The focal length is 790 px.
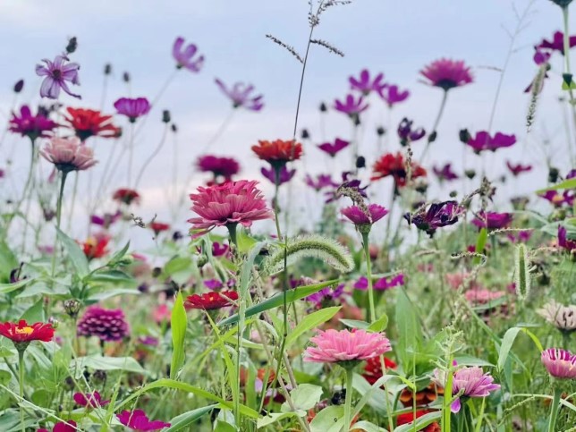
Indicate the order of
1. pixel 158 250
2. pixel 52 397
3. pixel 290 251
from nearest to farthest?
pixel 290 251 < pixel 52 397 < pixel 158 250

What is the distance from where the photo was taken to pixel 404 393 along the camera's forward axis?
53.2 inches

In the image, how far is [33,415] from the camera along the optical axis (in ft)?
3.84

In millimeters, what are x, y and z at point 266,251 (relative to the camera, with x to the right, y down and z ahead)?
(-36, 59, 1304)

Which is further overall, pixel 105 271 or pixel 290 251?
pixel 105 271

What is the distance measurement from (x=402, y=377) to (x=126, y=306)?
233 centimetres

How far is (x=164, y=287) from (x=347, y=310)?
0.71m

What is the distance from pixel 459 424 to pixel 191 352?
0.99m

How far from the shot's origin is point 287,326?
39.8 inches

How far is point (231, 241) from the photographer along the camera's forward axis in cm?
101

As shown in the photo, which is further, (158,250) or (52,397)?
(158,250)

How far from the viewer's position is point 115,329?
1.78 metres

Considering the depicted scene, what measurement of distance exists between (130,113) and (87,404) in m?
0.92

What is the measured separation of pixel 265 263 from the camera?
95 centimetres

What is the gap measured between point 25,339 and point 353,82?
6.40 feet

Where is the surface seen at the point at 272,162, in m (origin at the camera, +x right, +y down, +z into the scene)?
(-0.03, -0.11, 1.56)

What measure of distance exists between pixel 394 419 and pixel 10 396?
0.66 m

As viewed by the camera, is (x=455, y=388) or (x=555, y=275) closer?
(x=455, y=388)

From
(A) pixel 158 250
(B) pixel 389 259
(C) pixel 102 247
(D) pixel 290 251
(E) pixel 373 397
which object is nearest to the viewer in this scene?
(D) pixel 290 251

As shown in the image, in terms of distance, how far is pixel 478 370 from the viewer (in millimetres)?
1003

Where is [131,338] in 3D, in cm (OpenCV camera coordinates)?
(-36, 28, 184)

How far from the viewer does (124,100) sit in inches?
73.4

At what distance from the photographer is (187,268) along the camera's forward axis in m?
1.86
